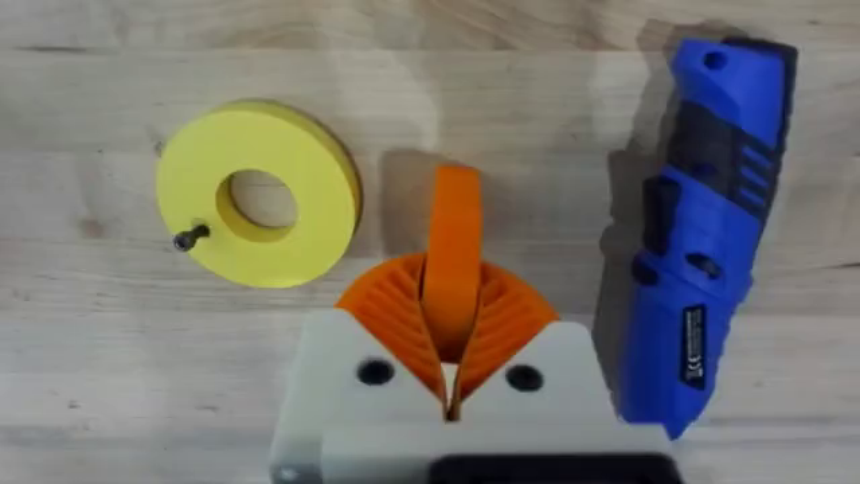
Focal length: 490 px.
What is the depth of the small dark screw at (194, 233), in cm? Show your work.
Actual size ≈ 1.6 cm
Opposite edges: (176, 248), (205, 225)
Size in pixels = √((205 − 176)² + (248 − 225)²) = 37 px
Depth = focal length × actual size ÷ size in pixels = 490 × 1.6 ÷ 37 = 21.2 cm
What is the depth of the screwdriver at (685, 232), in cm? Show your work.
Actual size ≈ 4.9 cm
Opposite edges: (645, 223), (757, 249)
Size in pixels = √((757 − 645)² + (249 − 223)²) = 115 px
Depth = focal length × actual size ÷ size in pixels = 490 × 4.9 ÷ 115 = 20.9 cm
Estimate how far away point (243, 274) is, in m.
0.242
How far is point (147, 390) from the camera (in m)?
0.299
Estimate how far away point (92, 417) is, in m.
0.310
